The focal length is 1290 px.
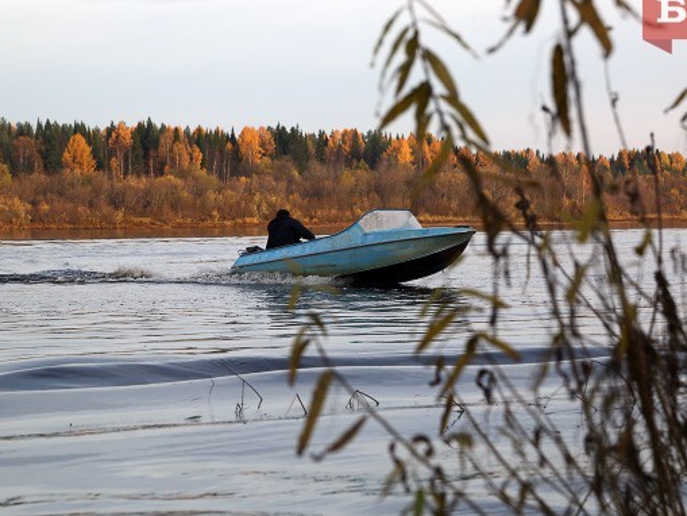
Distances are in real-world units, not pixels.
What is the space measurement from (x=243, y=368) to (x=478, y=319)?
7.32 metres

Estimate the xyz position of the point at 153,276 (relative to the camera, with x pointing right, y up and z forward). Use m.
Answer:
(-4.66, -0.45, 31.79)

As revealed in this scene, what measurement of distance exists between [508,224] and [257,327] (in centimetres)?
1561

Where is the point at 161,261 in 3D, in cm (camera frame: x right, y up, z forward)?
(-559, -10, 3982)

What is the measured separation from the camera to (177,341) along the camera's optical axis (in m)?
15.8

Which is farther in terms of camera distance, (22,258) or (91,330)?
(22,258)

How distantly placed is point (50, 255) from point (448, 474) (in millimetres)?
38801

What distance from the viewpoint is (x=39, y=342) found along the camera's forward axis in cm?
1574

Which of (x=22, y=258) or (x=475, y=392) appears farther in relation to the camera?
(x=22, y=258)

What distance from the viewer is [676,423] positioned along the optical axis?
286 centimetres

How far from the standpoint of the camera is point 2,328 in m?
18.1

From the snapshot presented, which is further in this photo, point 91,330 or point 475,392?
point 91,330

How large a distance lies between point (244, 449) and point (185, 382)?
3656mm

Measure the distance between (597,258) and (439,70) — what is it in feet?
2.28

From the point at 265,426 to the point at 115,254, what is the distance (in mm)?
37165

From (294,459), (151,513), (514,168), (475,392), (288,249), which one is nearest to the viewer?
(514,168)

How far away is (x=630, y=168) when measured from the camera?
121 inches

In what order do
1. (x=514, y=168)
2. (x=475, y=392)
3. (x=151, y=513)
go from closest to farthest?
(x=514, y=168), (x=151, y=513), (x=475, y=392)

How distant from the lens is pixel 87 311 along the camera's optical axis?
21.7 meters

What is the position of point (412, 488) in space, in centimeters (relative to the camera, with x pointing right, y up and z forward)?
(33, -110, 619)

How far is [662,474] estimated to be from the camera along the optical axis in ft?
9.05

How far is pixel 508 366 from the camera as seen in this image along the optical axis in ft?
38.6

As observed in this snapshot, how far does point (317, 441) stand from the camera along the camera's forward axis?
7624 mm
